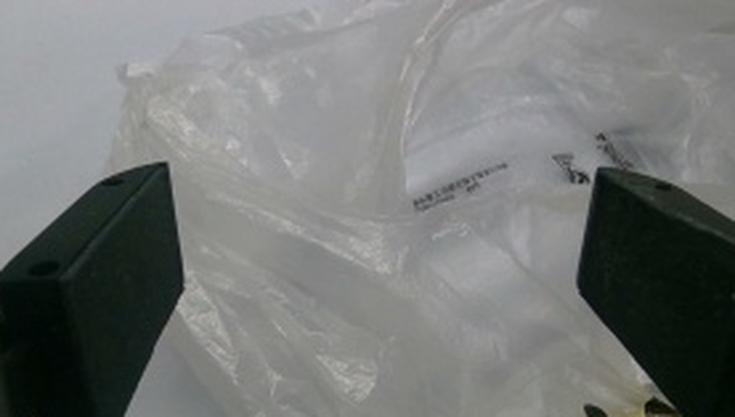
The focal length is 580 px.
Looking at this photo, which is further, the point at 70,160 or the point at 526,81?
the point at 526,81

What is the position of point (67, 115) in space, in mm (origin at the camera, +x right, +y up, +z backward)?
(-129, 40, -240)

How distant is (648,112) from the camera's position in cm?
29.0

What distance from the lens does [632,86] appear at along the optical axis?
29.0 centimetres

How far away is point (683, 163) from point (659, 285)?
0.223m

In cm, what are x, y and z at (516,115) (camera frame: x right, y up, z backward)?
(7.4, 4.6, -29.1)

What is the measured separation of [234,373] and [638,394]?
0.122m

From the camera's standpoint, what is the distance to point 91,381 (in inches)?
2.87

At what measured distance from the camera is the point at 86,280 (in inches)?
2.84

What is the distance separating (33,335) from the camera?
7.0 cm

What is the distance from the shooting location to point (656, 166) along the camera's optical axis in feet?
0.927

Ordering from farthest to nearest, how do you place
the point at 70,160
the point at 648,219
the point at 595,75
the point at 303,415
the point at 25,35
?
the point at 595,75
the point at 25,35
the point at 70,160
the point at 303,415
the point at 648,219

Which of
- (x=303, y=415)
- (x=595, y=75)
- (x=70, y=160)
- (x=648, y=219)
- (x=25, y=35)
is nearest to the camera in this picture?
(x=648, y=219)

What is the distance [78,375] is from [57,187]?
17.3 centimetres

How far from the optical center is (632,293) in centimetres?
9.6

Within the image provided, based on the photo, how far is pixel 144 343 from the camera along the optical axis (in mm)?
89

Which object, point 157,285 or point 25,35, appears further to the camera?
point 25,35

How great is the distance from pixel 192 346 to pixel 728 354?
14.6cm

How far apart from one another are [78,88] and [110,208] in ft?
0.642

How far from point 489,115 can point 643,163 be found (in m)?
0.077

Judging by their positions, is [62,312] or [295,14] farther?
[295,14]

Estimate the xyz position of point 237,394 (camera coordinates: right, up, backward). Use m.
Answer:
(-0.040, -0.057, -0.174)

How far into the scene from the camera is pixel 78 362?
0.233 feet
